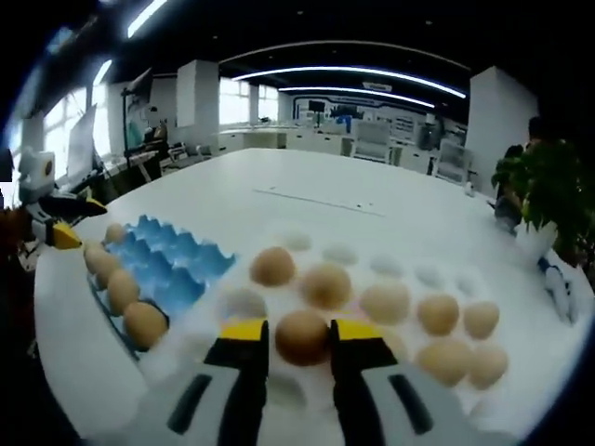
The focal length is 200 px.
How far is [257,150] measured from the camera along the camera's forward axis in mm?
986

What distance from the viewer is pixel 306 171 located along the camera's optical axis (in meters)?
0.61

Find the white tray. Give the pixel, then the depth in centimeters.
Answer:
(409, 279), 17.3 centimeters

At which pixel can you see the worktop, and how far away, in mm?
(307, 195), 426 mm

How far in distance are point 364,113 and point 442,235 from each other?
700.9 centimetres

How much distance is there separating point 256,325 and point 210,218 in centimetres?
27.6

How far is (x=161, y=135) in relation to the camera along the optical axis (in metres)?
1.83

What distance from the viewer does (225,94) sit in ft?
13.93

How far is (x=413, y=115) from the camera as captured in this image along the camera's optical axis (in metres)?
5.02

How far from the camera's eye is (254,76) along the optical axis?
4.59 metres

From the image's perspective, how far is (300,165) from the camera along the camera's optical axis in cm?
68.5

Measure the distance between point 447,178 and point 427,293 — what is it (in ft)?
8.54

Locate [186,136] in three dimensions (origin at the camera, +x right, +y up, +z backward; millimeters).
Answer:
(-2539, 2098, -3450)

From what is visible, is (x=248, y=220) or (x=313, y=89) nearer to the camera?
(x=248, y=220)

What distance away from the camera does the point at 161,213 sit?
1.108ft

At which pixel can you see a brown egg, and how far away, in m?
[301, 335], 0.102 m

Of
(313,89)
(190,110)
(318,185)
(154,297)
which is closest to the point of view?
(154,297)

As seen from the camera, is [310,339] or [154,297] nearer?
[310,339]

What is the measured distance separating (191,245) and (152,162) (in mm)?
2415

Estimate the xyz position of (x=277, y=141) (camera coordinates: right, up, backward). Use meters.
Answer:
(-0.422, 1.639, -3.345)
